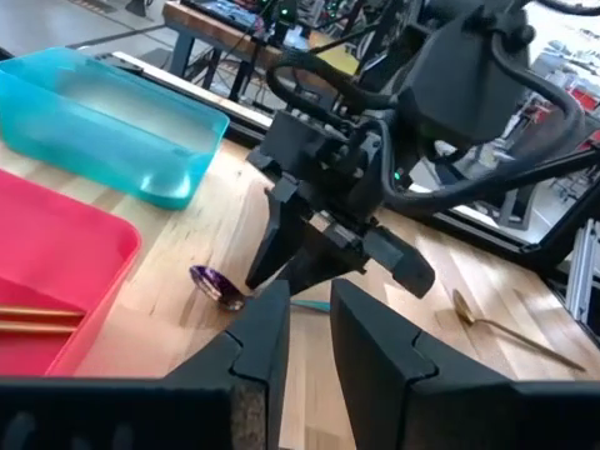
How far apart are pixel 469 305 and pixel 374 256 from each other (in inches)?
10.98

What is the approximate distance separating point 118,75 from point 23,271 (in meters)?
0.264

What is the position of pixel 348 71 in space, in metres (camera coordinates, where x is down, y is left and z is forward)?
(-0.593, -0.183, 1.582)

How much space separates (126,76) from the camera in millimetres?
419

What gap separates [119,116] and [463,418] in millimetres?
454

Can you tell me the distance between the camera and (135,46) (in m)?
3.441

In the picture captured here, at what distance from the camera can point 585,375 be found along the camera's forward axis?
0.453 m

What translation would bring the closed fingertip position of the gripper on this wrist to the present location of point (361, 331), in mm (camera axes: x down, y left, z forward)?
(0, -8, -32)

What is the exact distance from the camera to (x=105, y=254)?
0.230m

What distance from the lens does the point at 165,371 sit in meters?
0.231

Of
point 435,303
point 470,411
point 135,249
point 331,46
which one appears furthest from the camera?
point 331,46

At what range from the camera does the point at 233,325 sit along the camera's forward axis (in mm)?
75

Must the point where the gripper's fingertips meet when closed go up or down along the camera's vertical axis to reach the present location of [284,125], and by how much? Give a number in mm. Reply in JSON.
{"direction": "up", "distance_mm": 85}

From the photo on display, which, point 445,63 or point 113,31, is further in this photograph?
point 113,31

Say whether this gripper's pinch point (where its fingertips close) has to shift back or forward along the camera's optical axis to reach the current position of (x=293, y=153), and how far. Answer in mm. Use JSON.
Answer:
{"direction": "forward", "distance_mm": 150}

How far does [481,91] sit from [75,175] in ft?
1.044

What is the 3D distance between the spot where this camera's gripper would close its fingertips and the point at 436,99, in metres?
0.158

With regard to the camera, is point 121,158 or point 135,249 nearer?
point 135,249

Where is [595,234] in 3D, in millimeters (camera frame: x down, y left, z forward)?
(14, -429, 608)

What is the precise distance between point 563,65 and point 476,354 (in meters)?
4.904

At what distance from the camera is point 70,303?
239 millimetres

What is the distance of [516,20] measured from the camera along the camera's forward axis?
0.727 ft

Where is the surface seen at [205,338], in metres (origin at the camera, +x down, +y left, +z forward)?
(0.075, 0.063, 0.265)

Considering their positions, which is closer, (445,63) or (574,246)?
(445,63)

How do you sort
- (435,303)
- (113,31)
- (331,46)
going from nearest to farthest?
(435,303), (331,46), (113,31)

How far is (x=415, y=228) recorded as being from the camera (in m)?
0.595

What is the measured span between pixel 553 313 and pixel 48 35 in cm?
359.5
